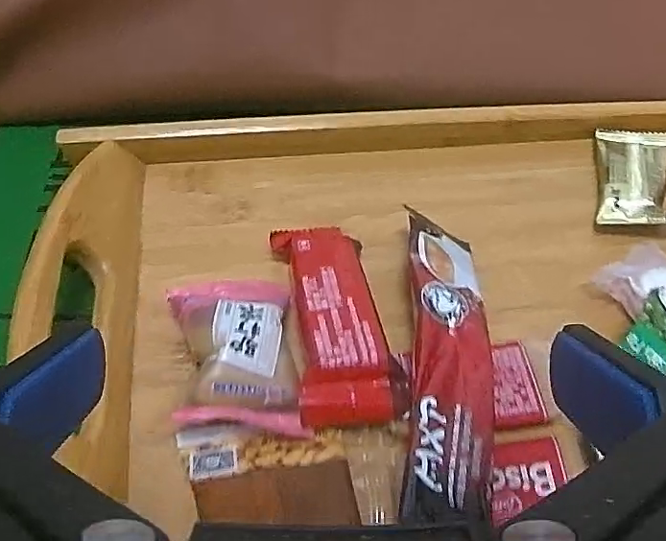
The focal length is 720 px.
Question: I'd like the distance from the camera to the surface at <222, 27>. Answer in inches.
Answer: 13.9

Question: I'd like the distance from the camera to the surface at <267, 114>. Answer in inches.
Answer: 14.6

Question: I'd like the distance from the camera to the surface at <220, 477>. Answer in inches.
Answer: 8.5

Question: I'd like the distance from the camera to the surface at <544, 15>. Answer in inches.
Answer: 15.6

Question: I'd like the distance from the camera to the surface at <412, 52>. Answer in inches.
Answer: 14.6

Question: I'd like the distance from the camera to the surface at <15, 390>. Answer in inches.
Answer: 4.2

